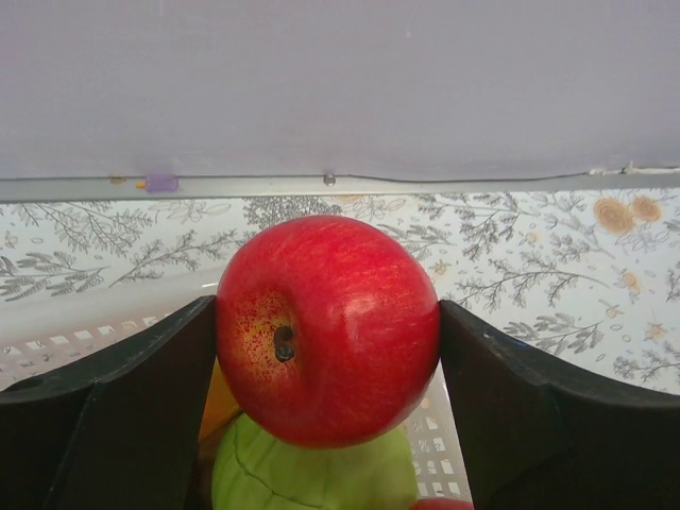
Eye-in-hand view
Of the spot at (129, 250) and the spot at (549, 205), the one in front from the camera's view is the spot at (129, 250).
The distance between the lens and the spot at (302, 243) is 12 centimetres.
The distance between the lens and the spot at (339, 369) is 11 centimetres.
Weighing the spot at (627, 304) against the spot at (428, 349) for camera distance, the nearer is the spot at (428, 349).
